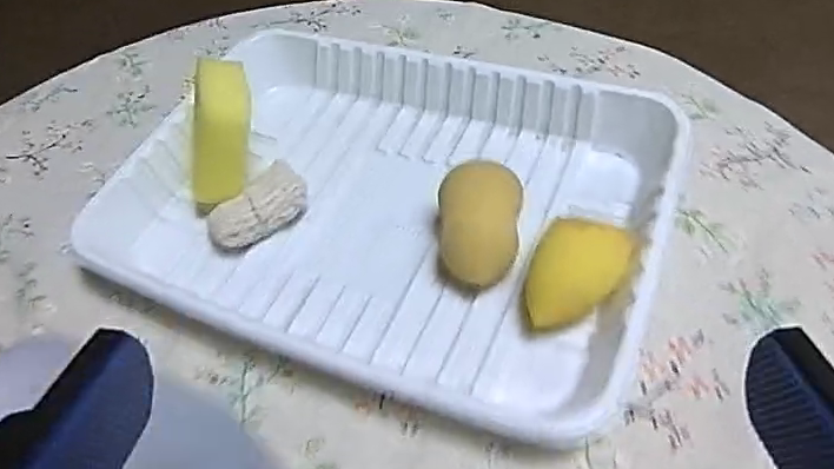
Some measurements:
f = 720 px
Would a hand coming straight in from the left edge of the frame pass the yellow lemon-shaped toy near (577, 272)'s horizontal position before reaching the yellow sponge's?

no

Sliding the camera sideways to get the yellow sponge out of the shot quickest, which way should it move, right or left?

right

